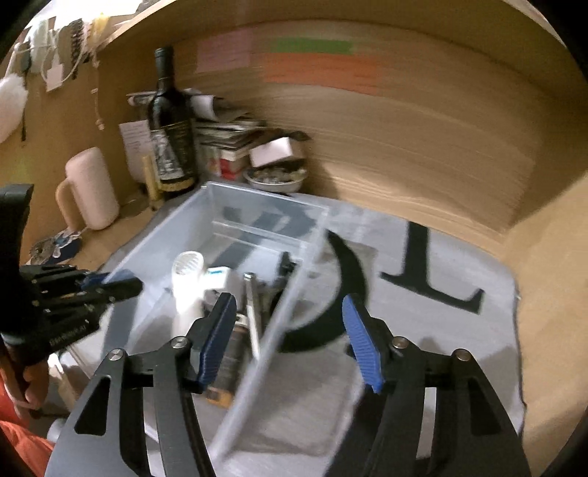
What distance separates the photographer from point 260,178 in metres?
0.369

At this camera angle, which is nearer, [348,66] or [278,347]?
[278,347]

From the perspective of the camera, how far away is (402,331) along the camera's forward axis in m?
0.212

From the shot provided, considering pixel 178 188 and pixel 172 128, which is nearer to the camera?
pixel 172 128

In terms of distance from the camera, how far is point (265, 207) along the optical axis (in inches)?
10.79

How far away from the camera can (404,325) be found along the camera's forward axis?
0.218 m

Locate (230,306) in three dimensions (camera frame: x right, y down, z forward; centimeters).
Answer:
(-2.7, 3.0, 10.4)

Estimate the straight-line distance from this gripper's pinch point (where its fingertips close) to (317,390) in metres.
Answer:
0.105

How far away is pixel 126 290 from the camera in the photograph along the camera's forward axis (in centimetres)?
15.9

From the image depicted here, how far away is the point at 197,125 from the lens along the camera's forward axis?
346mm

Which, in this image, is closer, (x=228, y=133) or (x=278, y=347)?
(x=278, y=347)

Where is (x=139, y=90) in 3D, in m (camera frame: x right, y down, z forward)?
(-0.327, -0.337, 0.333)

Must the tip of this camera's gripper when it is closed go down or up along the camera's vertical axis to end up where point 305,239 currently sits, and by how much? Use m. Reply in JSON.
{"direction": "up", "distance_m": 0.041}

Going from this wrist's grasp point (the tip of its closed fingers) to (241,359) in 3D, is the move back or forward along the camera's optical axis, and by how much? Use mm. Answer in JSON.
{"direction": "forward", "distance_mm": 49}

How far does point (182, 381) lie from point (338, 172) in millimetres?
411

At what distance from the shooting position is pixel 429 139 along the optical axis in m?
0.291

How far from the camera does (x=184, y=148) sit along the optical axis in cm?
30.8

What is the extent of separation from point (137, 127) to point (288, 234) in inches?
14.80

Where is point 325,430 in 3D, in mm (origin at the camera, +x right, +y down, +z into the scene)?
(31, 156, 140)

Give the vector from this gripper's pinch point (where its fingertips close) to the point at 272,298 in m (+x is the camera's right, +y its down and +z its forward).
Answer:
(-0.016, 0.019, 0.094)

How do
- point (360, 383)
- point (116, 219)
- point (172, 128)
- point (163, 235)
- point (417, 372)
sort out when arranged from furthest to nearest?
1. point (116, 219)
2. point (172, 128)
3. point (163, 235)
4. point (360, 383)
5. point (417, 372)

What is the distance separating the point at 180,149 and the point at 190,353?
1.072 feet

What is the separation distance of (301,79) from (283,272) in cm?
33.0

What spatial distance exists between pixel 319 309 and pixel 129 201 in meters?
0.456

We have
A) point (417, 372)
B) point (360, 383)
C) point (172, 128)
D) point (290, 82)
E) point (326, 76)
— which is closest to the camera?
point (417, 372)

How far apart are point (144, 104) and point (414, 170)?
1.698 feet

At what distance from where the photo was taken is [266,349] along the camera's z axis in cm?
13.3
